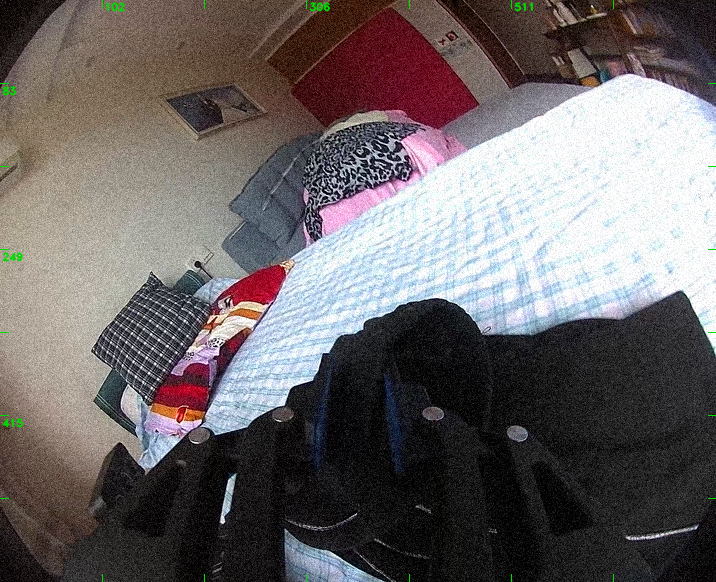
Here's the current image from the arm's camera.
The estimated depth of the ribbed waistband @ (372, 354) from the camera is 4.3 inches.
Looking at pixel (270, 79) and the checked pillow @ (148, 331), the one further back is pixel (270, 79).
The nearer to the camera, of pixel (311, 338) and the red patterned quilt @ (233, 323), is pixel (311, 338).
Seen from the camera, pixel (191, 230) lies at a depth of 52.9 inches.
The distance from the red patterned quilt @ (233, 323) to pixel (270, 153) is 77.9 inches.
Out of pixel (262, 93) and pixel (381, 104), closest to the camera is pixel (262, 93).
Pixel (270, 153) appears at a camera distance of 85.2 inches.
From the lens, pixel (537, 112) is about 40.5 inches away.
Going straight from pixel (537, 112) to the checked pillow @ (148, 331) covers 82.9 inches.
